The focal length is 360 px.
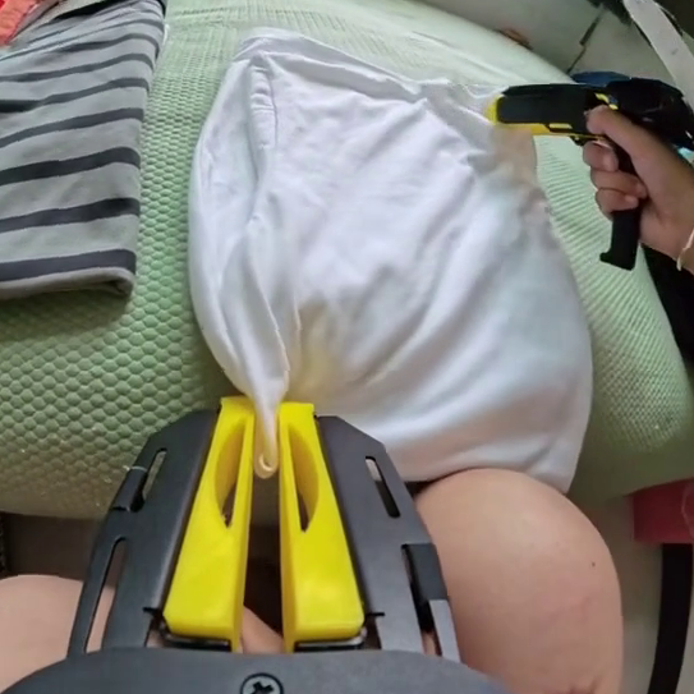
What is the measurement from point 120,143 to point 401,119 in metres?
0.278

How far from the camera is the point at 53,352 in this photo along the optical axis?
6.72 inches

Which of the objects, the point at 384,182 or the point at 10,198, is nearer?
the point at 10,198

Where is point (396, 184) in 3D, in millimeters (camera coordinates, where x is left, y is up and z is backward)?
(-47, 141, -304)

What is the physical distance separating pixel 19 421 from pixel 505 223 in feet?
1.389

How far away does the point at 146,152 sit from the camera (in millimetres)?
246

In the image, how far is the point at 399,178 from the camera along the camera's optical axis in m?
0.310

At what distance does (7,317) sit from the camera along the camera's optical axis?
0.539ft

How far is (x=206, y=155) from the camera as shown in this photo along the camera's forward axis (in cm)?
23.7

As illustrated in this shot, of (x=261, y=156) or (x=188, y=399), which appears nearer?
(x=188, y=399)

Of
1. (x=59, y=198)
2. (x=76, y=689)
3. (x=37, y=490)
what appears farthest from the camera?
(x=59, y=198)

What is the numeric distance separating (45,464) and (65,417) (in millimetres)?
37

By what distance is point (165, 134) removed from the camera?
26.0cm

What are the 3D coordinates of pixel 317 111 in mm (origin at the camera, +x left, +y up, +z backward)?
(17, 228, -315)

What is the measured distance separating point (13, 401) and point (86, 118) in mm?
219

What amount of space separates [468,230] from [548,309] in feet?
0.315

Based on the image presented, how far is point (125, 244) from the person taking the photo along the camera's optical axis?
7.65 inches

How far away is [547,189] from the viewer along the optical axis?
0.438m

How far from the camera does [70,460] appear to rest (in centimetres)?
16.8

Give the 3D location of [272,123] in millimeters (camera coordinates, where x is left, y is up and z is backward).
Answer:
(52, 191, -274)

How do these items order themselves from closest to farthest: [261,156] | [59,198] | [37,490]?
[37,490] < [59,198] < [261,156]

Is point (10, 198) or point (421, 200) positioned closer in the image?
point (10, 198)

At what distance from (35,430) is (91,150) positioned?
7.89 inches
